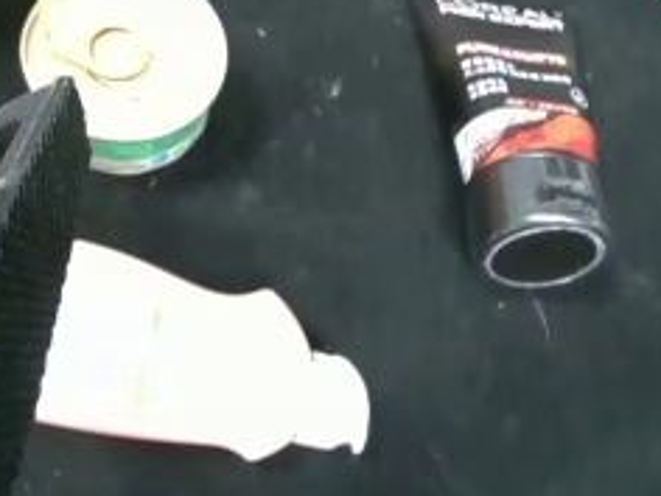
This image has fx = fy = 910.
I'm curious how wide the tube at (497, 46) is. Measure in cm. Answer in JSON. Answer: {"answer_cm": 4.8}
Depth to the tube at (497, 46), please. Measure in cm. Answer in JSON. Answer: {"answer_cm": 34.7}
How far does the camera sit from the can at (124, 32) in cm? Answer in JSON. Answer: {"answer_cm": 29.8}
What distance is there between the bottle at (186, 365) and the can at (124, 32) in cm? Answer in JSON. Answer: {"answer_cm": 10.9}
